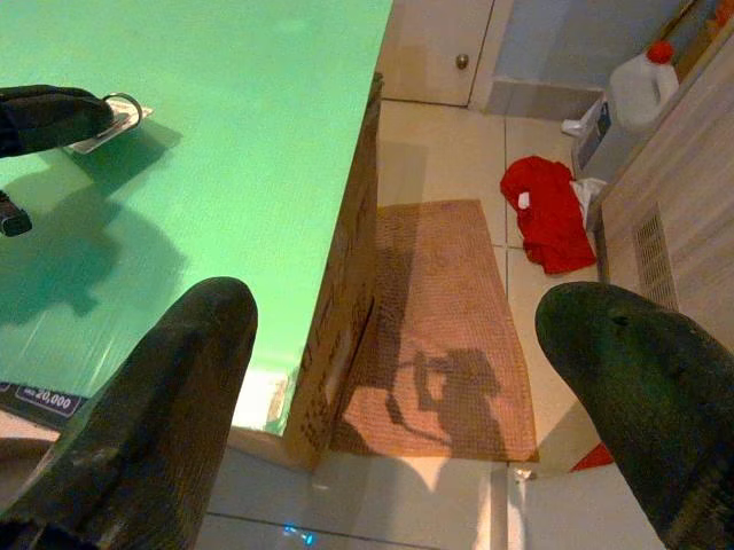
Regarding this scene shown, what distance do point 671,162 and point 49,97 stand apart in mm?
727

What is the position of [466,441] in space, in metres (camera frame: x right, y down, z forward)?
(0.168, 0.282, 0.767)

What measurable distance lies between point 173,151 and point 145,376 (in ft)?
0.940

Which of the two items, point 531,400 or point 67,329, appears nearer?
point 67,329

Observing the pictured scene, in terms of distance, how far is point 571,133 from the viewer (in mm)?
1001

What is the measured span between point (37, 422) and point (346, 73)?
304 millimetres

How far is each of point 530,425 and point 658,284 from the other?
302mm

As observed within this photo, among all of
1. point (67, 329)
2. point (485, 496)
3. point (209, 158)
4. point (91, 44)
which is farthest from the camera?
point (485, 496)

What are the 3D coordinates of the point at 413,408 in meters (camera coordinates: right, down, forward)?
(0.083, 0.234, 0.791)

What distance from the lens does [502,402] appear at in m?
0.788

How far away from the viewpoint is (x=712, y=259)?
0.547 m

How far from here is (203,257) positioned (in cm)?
27.5

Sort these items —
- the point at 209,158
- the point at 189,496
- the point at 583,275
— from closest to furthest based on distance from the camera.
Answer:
the point at 189,496
the point at 209,158
the point at 583,275

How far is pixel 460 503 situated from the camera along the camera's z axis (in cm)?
73.5

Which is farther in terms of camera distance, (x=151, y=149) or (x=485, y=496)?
(x=485, y=496)

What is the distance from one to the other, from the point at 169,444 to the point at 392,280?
0.830 m

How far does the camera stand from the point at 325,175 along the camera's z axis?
30.6 cm

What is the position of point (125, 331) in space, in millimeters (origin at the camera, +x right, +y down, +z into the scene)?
(-130, 33, 252)

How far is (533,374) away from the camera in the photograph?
0.806m

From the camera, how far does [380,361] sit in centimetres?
82.4

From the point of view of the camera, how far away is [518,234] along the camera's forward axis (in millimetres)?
921

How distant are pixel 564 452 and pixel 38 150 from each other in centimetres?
79.1

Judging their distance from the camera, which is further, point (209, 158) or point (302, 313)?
point (209, 158)
